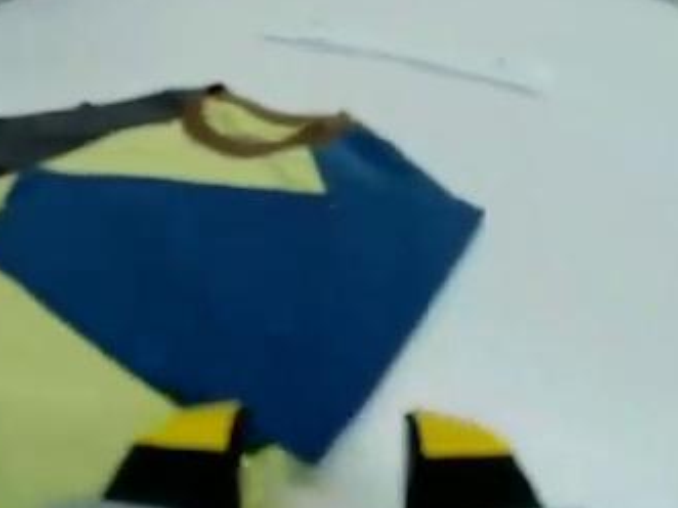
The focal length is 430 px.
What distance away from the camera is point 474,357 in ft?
0.569

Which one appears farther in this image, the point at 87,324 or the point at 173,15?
the point at 173,15

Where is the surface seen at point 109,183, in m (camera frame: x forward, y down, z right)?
(0.255, -0.045, -0.153)

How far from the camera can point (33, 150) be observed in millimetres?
297

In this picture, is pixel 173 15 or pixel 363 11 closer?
pixel 363 11

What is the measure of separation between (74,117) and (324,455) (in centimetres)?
35.8

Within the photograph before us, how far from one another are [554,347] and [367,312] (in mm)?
86

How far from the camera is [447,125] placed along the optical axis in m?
0.284

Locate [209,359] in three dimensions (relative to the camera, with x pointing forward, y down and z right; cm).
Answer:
(17.4, 4.6, -5.4)

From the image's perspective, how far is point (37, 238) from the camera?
22.5 centimetres

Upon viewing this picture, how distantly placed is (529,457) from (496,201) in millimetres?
142

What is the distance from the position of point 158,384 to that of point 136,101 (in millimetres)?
270

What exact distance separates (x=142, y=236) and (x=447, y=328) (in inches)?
6.58

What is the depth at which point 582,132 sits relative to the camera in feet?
0.904

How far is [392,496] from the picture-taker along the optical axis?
138mm

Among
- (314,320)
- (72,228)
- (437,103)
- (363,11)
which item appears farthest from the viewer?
(363,11)

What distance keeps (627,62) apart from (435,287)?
39.3 cm

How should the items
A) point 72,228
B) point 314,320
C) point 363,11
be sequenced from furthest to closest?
1. point 363,11
2. point 72,228
3. point 314,320

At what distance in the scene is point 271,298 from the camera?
0.193 m

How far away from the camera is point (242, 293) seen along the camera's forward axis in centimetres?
19.5

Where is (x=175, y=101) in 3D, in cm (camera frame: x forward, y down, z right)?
(32.3, -12.6, -13.6)

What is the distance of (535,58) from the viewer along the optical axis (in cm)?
35.7

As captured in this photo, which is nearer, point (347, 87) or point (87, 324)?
point (87, 324)
